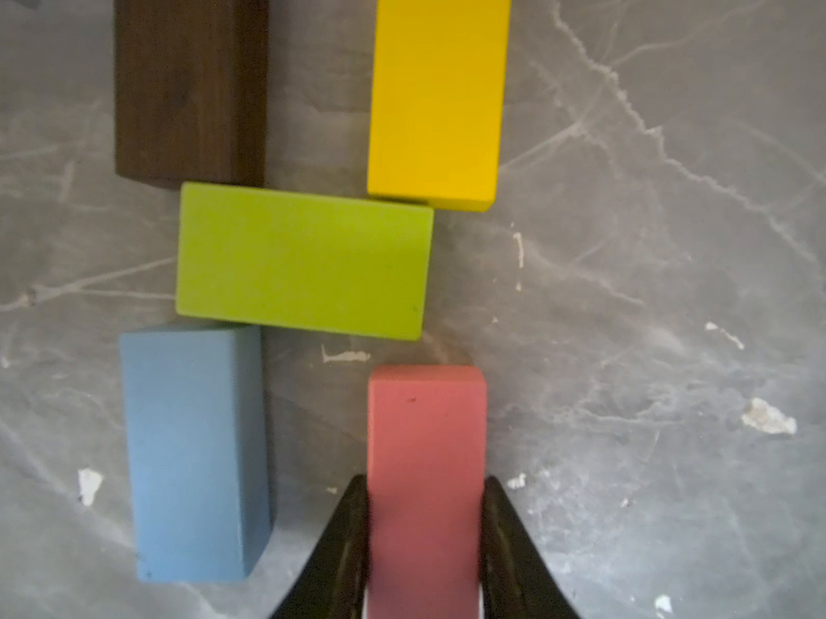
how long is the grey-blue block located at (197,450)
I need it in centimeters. ~6.2 cm
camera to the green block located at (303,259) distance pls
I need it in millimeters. ~82 mm
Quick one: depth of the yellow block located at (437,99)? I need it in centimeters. ~7.8 cm
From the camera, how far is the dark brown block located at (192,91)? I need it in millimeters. ~80 mm
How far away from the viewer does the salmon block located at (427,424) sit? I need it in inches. ~3.2 in
